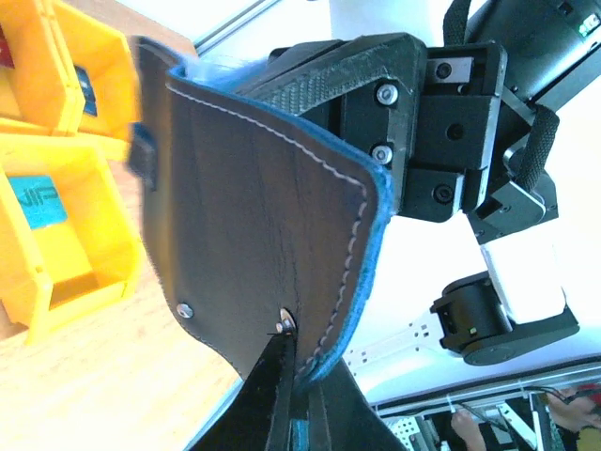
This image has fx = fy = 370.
Would you say the yellow bin at (71,263) sits to the left of the claw? Reply YES or NO. YES
right or left: which way should the thin credit card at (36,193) be moved, in this photo, to come into line with the gripper? right
To drag the thin credit card across to the yellow bin at (71,263), does it go up or down in the image? down
